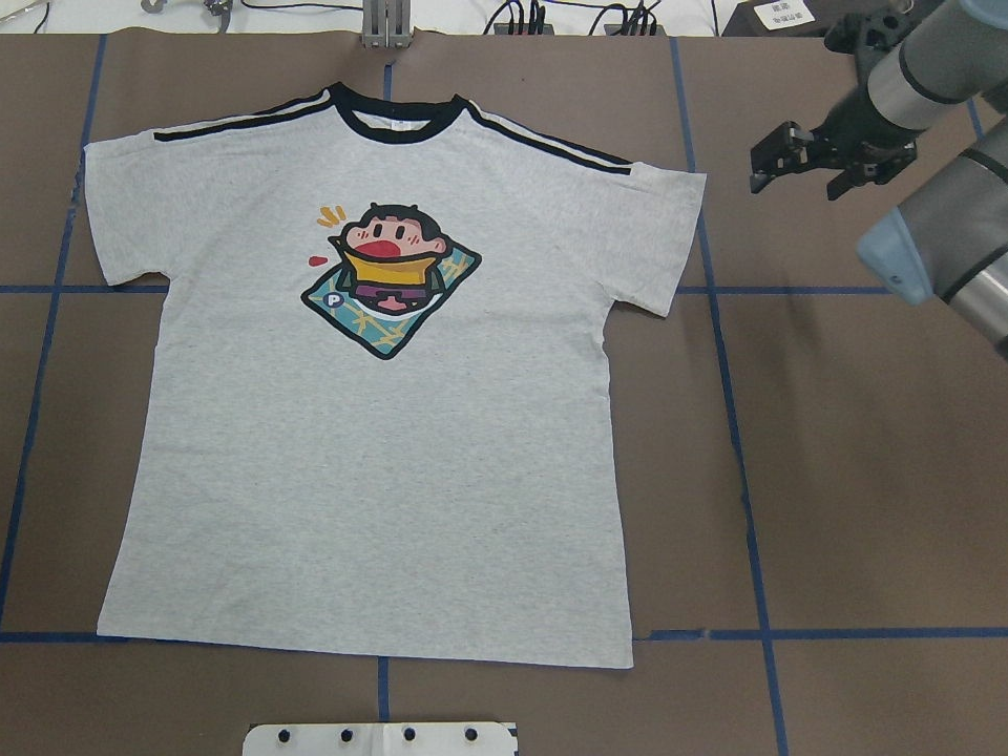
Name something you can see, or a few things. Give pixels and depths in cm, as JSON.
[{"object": "aluminium frame post", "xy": [386, 23], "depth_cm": 99.2}]
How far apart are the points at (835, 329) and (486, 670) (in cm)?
58.4
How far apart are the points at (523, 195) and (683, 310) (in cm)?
24.5
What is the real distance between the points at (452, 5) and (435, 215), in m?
0.484
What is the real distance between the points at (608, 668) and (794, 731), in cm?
19.2
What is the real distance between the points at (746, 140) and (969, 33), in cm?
43.5
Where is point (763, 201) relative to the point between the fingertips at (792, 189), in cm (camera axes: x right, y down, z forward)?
2.6, -1.6, 11.9
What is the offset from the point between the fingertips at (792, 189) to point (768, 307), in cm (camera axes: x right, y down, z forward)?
0.6, 12.6, 6.7
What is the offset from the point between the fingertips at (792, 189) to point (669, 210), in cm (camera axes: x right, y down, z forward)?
-9.7, -0.2, 11.5
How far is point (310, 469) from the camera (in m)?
0.817
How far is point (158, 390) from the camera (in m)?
0.849
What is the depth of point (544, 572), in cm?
78.4
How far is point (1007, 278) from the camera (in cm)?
55.6
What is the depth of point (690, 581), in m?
0.785
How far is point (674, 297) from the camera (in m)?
0.898
